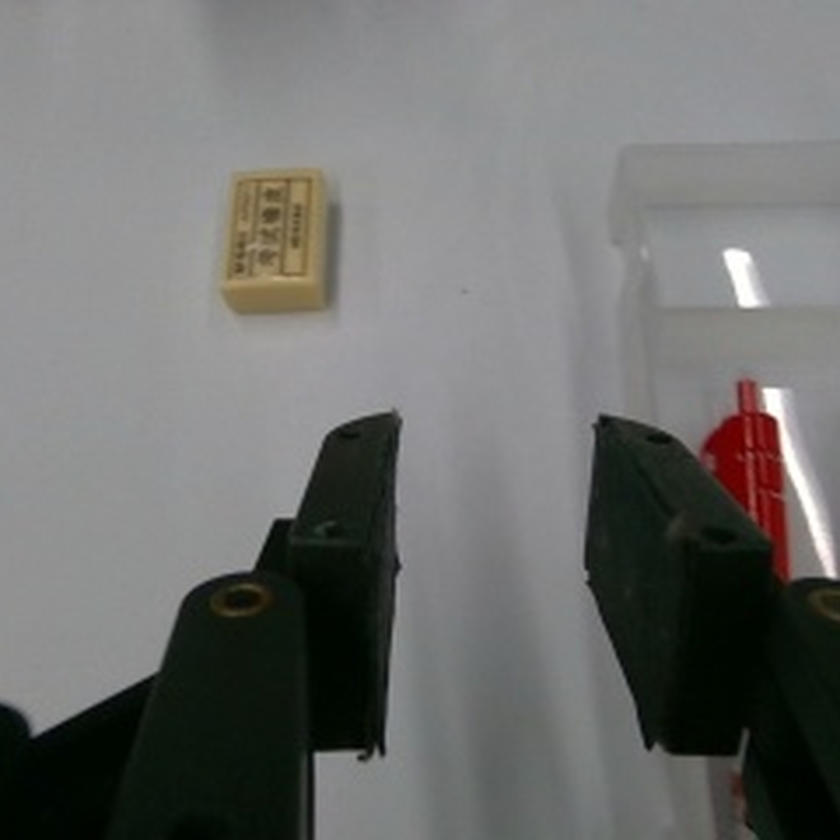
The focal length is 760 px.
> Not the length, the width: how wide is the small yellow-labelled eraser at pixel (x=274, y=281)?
roughly 23 mm
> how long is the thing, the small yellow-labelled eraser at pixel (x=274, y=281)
roughly 33 mm
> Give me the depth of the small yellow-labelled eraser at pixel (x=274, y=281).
roughly 171 mm
